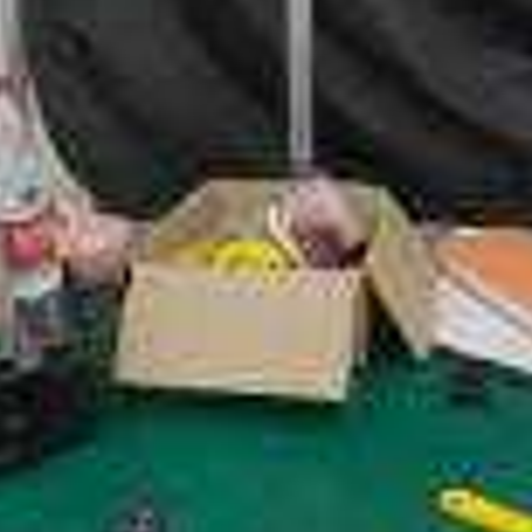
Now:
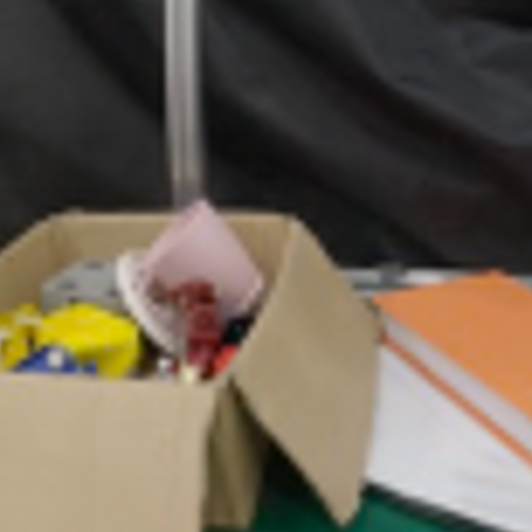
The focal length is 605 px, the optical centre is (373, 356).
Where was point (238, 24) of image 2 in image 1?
[335, 51]
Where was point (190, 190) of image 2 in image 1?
[303, 166]
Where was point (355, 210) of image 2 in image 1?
[418, 184]
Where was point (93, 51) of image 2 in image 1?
[222, 64]
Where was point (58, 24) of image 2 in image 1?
[194, 41]
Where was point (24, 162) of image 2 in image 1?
[163, 143]
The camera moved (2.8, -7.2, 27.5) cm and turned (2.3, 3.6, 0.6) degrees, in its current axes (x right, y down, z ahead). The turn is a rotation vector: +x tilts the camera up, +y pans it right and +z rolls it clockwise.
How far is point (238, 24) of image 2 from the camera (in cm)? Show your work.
Same point in image 1: (335, 51)
Lens distortion: too large to triangulate
Depth by eye ≈ 53.1 cm
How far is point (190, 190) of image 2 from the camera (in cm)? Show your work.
Same point in image 1: (303, 166)
Lens distortion: too large to triangulate
Depth by eye ≈ 59.3 cm
